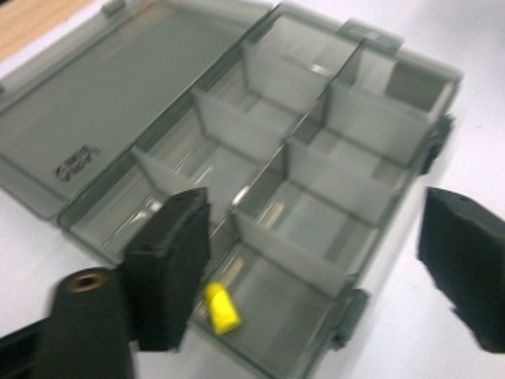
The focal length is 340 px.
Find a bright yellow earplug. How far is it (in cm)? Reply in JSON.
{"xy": [226, 319], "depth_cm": 16.2}
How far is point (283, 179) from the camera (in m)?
0.208
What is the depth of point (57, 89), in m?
0.242
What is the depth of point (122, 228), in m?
0.195
